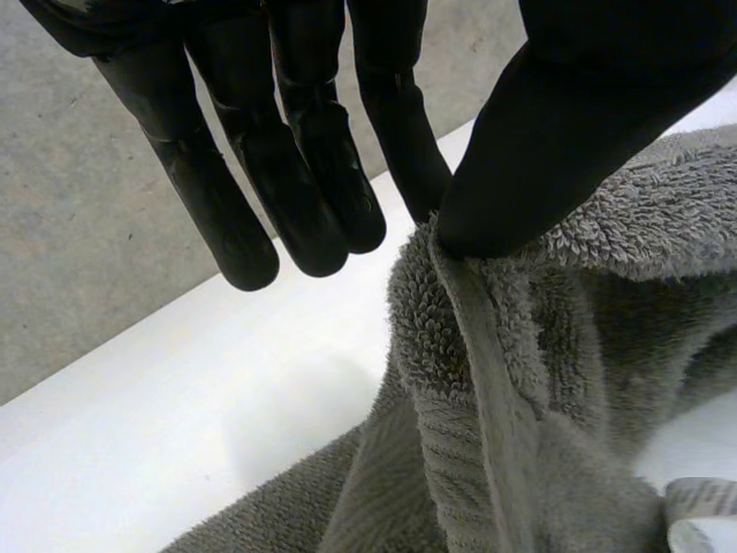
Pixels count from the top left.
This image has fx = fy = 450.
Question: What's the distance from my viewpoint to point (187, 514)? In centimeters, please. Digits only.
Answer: 25.6

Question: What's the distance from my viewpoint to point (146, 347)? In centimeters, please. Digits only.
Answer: 50.5

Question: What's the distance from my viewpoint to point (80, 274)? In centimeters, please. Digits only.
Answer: 55.4

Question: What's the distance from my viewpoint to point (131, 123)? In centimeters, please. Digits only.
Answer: 54.6

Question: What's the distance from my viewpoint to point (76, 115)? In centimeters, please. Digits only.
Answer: 51.7

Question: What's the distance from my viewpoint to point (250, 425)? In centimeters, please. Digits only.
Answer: 30.3

